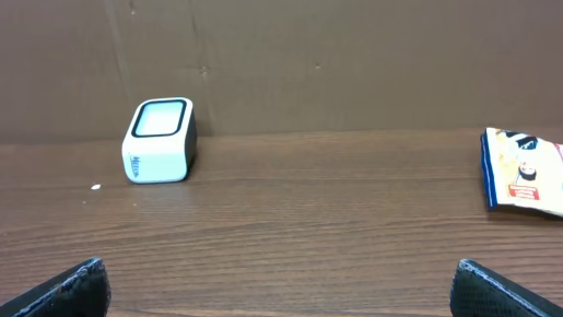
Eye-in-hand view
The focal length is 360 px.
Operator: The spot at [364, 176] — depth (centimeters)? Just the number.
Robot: 48.9
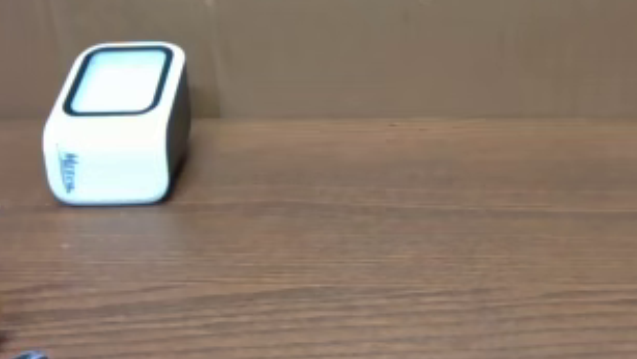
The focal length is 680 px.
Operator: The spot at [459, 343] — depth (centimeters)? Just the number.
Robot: 36.3
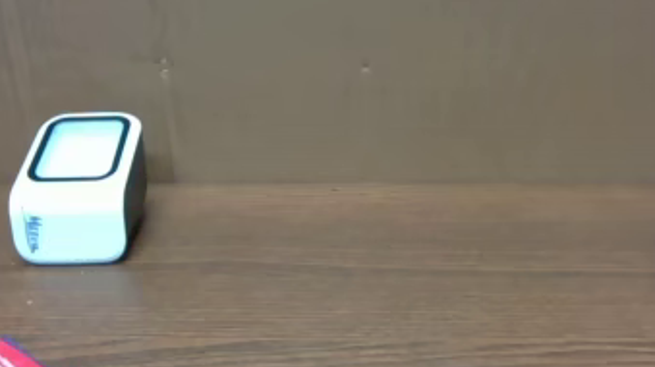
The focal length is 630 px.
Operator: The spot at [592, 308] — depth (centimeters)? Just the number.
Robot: 43.6
